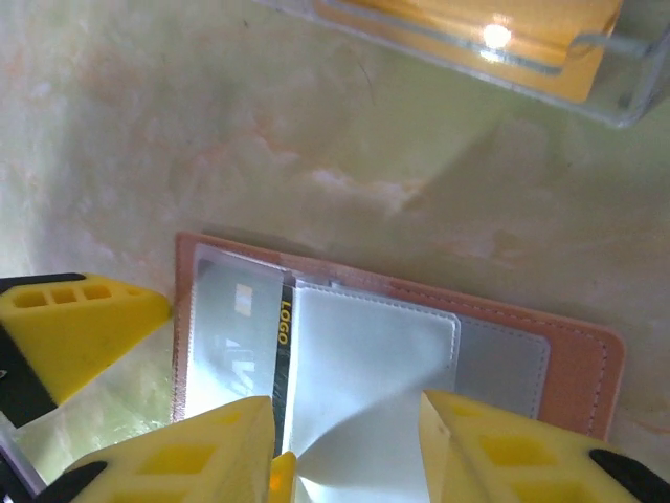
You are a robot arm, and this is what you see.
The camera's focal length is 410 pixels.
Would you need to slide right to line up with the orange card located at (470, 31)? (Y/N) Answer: Y
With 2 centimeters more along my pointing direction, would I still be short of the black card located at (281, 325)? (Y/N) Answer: Y
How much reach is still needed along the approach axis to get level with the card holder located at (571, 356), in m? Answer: 0.009 meters
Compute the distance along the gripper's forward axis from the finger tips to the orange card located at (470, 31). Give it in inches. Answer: 1.6 inches
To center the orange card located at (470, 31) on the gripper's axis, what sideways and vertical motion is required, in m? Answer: Right by 0.030 meters, up by 0.079 meters
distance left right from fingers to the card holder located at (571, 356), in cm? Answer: Right by 5.5 centimeters
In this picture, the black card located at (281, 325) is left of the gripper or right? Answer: Left
